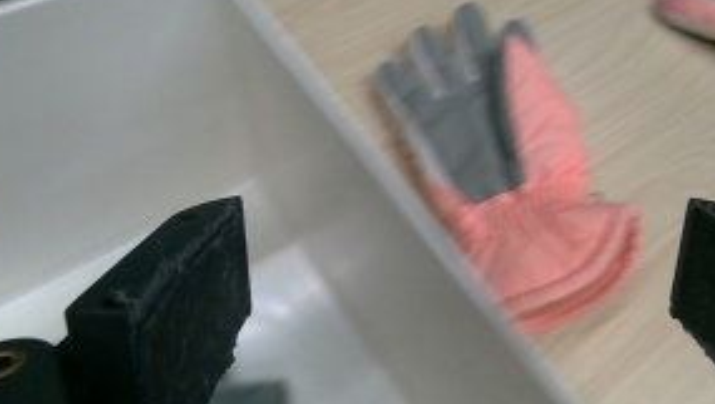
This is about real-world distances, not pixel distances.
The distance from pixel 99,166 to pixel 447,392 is 7 inches.
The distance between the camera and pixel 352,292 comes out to 10 inches.
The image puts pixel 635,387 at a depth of 11 inches.
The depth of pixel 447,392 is 8 inches.
